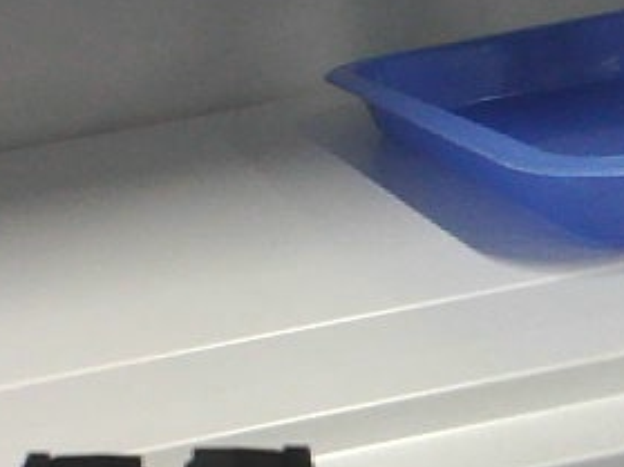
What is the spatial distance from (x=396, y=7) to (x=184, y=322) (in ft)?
1.262

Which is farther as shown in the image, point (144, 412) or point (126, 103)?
point (126, 103)

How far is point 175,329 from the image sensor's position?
325mm

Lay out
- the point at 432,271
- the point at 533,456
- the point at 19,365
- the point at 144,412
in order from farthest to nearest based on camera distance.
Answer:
the point at 432,271
the point at 19,365
the point at 144,412
the point at 533,456

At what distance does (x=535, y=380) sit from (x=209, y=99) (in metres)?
0.413

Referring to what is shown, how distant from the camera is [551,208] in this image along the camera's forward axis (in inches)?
13.41

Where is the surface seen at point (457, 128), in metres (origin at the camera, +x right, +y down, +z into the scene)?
(0.048, -0.035, 0.382)

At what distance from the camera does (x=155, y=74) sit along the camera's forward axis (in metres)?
0.638

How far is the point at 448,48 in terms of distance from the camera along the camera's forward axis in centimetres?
55.7

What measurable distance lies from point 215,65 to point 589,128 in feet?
0.795

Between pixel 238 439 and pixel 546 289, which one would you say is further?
pixel 546 289

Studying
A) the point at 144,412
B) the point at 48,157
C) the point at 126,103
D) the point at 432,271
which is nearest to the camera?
the point at 144,412

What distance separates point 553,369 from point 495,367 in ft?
0.043

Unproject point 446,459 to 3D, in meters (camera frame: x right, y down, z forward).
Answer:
(0.029, 0.050, 0.250)

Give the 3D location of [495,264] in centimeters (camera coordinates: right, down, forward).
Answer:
(5.4, 0.9, 34.0)

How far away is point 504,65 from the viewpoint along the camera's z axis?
1.830 ft

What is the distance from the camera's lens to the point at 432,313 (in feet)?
1.025

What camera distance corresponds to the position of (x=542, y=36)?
1.849ft

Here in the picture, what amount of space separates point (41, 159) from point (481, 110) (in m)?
0.231

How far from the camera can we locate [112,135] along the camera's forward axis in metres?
0.624

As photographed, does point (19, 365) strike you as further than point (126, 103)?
No

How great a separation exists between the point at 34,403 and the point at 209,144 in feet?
0.976

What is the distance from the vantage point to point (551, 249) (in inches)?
13.67
